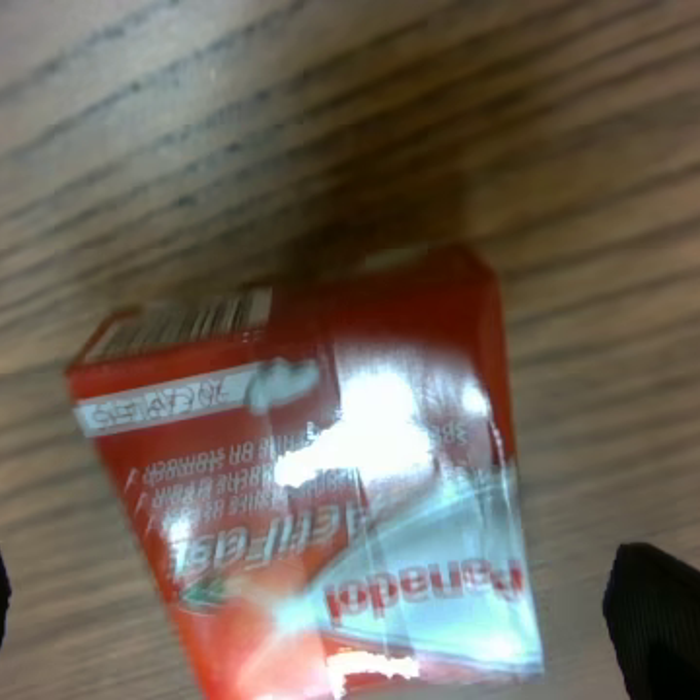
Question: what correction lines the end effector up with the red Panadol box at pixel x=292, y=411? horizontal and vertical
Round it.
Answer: left 0 cm; up 2 cm

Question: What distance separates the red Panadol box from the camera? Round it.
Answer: approximately 10 cm

